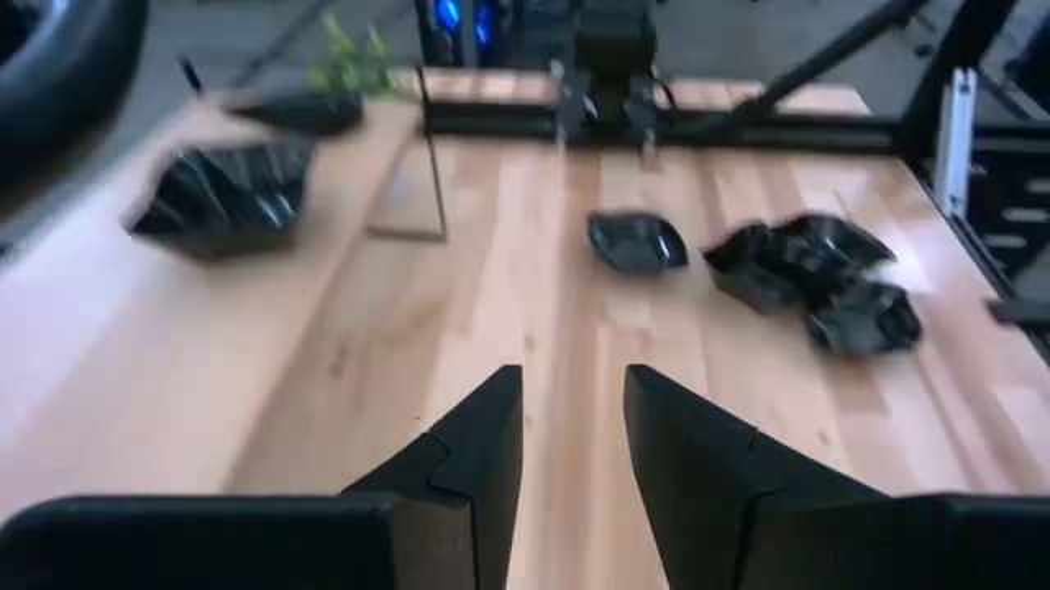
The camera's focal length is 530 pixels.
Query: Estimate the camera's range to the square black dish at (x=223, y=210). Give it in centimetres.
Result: 30.0 centimeters
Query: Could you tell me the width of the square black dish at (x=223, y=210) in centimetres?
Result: 8.8 centimeters
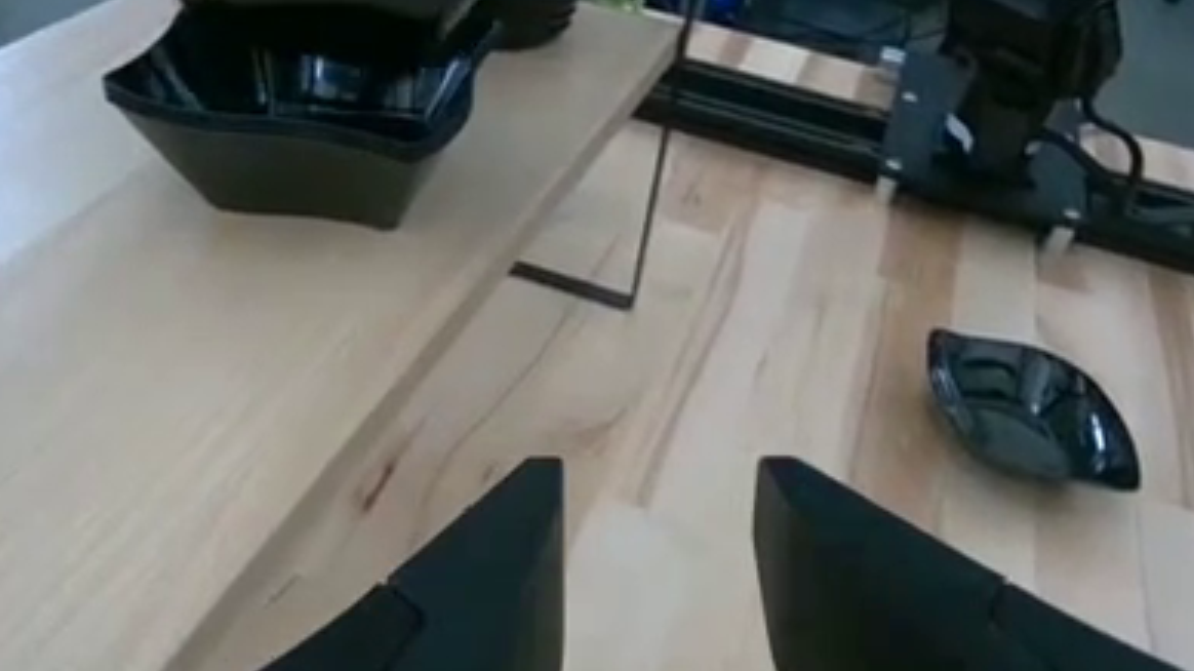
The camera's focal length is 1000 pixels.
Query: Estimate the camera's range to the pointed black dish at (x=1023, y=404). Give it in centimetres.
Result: 44.3 centimeters
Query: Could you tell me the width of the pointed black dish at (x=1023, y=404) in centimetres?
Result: 8.2 centimeters
